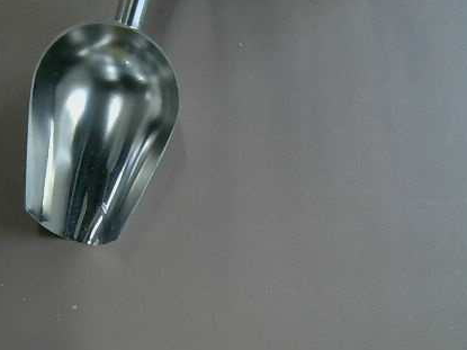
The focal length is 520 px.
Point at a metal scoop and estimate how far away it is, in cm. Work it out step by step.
Location: (100, 132)
Edges: (94, 245), (110, 22)
Size in the image = sqrt((110 - 94)^2 + (245 - 22)^2) = 224 px
Physical size ≈ 14.6 cm
Depth = focal length * physical size / size in the image = 520 * 14.6 / 224 = 33.9 cm
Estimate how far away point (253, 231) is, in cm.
38.8
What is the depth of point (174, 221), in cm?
38.4
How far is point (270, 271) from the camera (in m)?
0.39
